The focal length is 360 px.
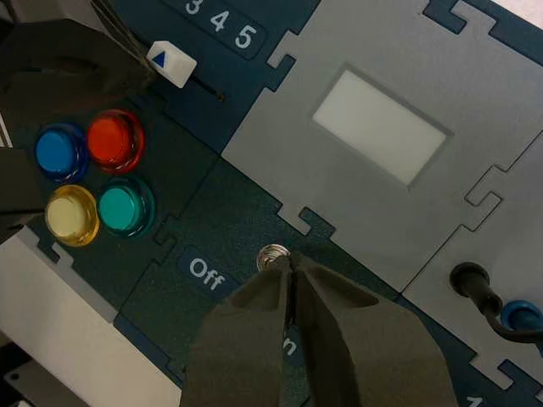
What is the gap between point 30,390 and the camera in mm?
447

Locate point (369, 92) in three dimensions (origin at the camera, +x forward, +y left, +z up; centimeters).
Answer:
(15.1, -4.1, 4.6)

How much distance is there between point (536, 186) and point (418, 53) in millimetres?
69

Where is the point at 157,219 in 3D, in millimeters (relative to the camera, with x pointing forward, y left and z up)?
(181, 57, -8)

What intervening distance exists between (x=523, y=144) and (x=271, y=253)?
110mm

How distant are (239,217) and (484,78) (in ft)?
0.38

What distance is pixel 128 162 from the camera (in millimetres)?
179

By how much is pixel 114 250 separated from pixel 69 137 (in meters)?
0.06

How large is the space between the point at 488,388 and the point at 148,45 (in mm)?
215

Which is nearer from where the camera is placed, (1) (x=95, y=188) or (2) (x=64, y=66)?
(2) (x=64, y=66)

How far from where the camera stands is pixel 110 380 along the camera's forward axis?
304 mm

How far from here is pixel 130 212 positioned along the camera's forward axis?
175 mm

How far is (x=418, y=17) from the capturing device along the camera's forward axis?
144 millimetres

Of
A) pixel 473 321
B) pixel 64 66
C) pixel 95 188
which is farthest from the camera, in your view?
pixel 95 188

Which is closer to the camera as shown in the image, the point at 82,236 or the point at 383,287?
the point at 383,287

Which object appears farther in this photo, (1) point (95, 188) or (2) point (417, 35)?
(1) point (95, 188)

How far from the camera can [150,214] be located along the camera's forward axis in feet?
0.59

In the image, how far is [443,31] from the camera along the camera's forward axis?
142mm

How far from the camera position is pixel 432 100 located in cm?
14.5

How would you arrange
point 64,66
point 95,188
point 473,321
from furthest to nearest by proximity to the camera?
point 95,188
point 473,321
point 64,66

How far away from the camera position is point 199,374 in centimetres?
5.6

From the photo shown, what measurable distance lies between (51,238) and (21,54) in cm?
13.1

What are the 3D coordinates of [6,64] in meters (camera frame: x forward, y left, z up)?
(0.098, 0.073, 0.038)
